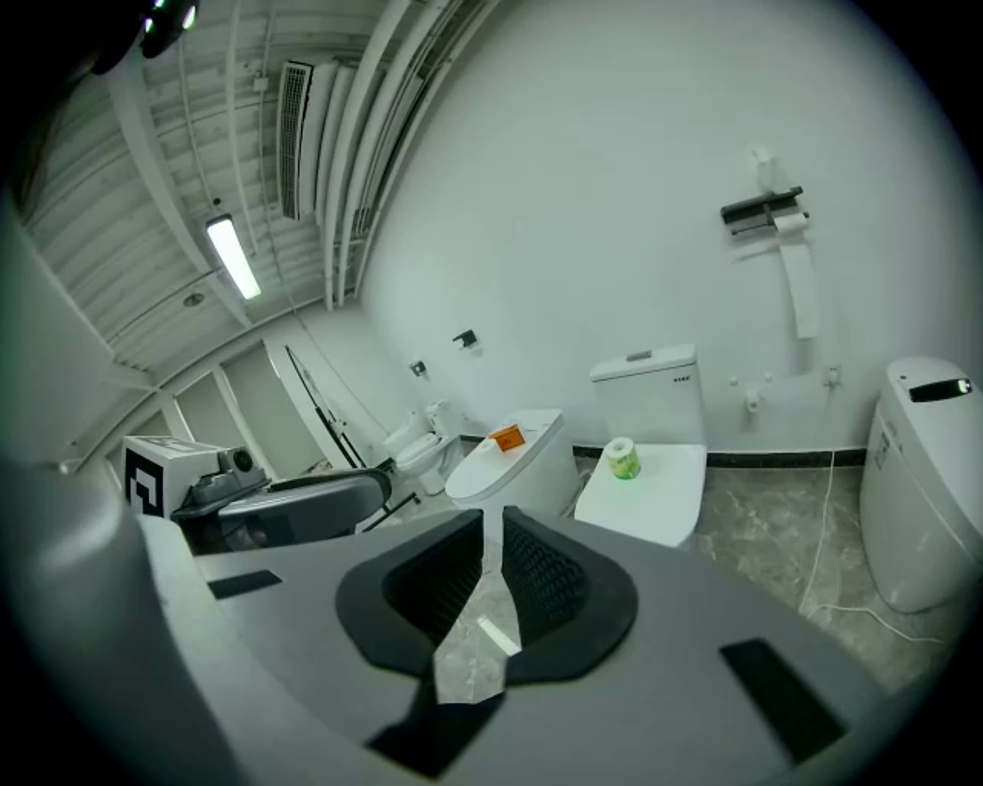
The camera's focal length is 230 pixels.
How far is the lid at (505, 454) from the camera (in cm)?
100.4
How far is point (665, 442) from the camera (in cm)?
70.7
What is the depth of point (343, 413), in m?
2.999
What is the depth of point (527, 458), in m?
1.007
